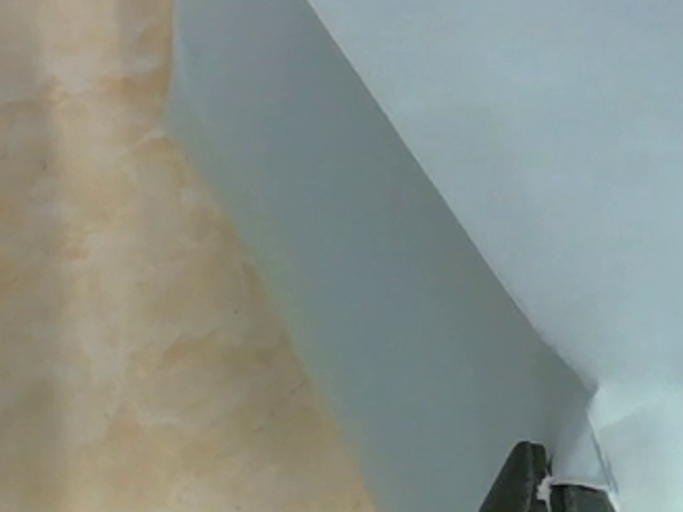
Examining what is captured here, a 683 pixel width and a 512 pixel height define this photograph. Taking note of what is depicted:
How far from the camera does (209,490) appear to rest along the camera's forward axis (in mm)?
333

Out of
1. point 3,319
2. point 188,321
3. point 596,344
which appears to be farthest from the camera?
point 188,321

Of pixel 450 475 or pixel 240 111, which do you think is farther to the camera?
pixel 240 111

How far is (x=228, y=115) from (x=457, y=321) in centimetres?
11.4

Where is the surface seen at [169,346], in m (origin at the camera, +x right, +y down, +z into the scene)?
(-0.058, 0.032, 0.333)

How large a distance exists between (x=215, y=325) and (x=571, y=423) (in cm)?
22.3

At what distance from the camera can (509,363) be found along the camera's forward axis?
148 millimetres

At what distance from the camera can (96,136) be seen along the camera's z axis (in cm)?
33.1

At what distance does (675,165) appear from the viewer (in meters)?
0.17

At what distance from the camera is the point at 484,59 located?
7.67 inches

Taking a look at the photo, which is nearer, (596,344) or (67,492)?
(596,344)

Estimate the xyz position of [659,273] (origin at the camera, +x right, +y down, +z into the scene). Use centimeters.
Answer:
(5.5, 0.3, 15.1)

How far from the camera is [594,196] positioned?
16.4cm

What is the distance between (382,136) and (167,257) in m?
0.17

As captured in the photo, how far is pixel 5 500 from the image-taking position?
0.31m

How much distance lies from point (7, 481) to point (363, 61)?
19.3 cm

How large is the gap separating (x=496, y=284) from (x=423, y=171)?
0.03m

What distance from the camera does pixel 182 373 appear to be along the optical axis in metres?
0.33

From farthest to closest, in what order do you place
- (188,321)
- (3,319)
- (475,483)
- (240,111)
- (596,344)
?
(188,321) > (3,319) > (240,111) > (475,483) > (596,344)

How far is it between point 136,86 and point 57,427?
118 millimetres

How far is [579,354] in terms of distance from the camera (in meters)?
0.14

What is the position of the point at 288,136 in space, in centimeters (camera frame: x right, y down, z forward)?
(-1.1, -2.7, 22.1)

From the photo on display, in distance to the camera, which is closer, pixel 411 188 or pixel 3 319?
pixel 411 188
